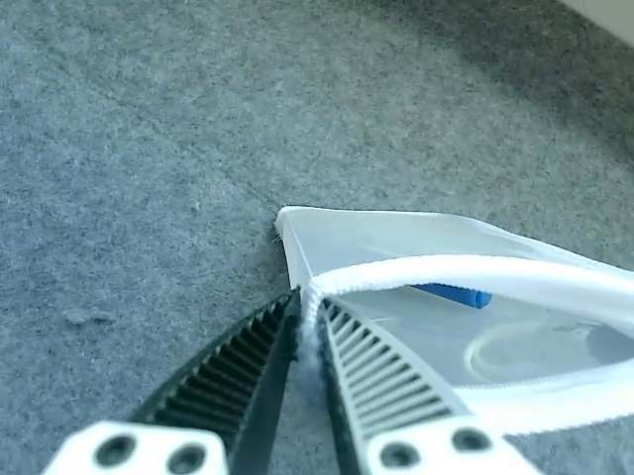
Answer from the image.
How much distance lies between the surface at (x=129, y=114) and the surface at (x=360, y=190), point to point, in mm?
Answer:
approx. 178 millimeters
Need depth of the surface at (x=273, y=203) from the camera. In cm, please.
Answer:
approx. 31.9 centimeters
